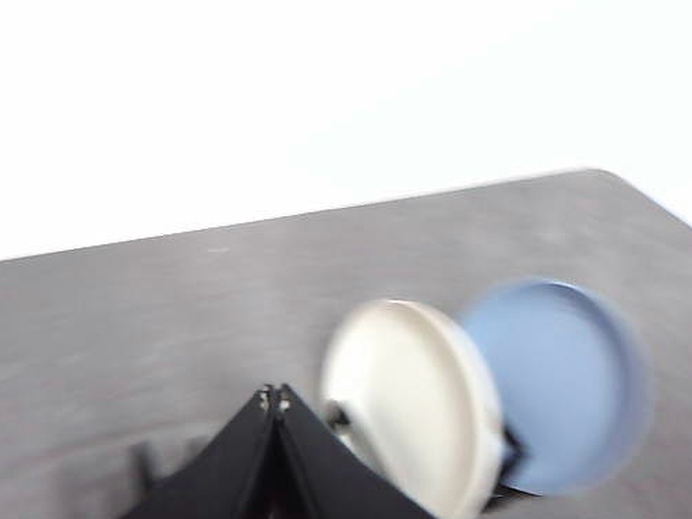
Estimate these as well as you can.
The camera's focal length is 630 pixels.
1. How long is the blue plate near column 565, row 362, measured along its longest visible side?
191 millimetres
